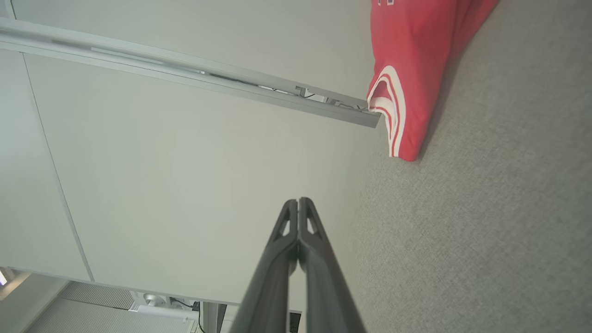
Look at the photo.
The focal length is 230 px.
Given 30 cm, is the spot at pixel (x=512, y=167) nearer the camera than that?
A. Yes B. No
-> A
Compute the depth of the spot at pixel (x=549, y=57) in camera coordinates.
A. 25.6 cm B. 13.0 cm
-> B
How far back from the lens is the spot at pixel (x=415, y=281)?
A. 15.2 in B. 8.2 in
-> B
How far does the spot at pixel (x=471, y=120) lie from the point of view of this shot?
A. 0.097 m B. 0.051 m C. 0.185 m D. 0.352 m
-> C
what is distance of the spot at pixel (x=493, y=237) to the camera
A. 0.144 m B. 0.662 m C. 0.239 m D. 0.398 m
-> A
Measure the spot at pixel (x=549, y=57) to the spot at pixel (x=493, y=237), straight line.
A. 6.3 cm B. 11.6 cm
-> B
